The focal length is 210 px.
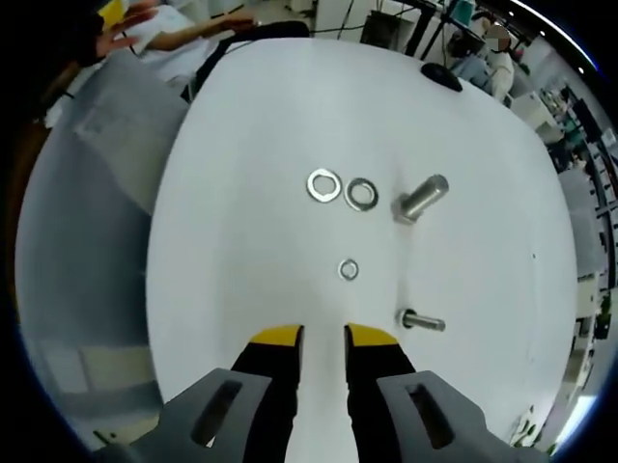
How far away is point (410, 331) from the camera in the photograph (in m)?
0.17

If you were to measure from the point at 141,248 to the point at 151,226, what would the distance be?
2.9 centimetres

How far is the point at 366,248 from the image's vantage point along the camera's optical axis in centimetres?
18.7

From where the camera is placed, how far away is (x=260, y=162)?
0.20m

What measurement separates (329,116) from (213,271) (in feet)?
0.72

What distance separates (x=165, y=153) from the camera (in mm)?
202

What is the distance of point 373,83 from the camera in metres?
0.25

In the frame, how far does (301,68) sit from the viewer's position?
0.25m

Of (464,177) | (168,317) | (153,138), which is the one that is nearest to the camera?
(168,317)

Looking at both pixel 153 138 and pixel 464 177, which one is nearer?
pixel 153 138

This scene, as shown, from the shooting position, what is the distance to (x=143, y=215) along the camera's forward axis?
0.583 feet

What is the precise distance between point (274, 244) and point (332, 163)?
0.337ft

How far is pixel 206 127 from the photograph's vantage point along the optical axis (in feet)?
0.68

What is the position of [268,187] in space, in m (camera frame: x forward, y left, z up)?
(0.193, 0.045, 0.047)

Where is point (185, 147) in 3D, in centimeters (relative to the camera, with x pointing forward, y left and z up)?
(19.9, 15.9, 10.9)

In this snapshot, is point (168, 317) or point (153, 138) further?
point (153, 138)

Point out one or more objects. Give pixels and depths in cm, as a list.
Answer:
- large bolt (422,199): 15.4 cm
- large washers (324,184): 19.8 cm
- small washer (348,268): 18.1 cm
- small bolt (422,322): 14.2 cm

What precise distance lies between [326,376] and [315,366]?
0.02 m
